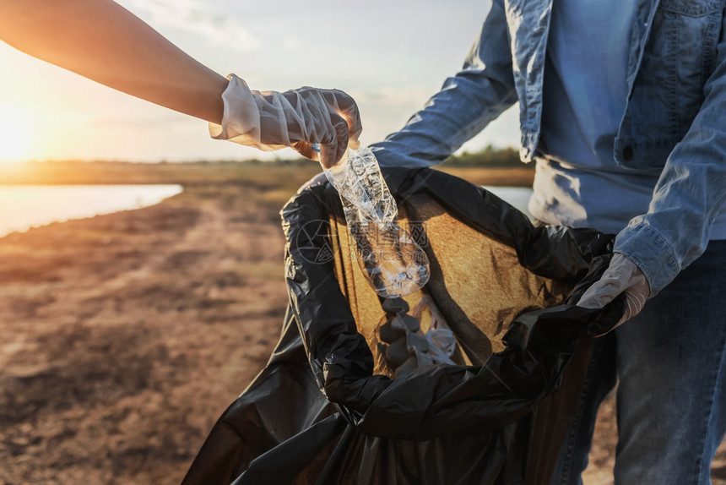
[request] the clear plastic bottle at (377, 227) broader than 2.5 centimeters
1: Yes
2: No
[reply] 1
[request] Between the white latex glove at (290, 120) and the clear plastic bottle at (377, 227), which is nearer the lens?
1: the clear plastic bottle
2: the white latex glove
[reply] 2
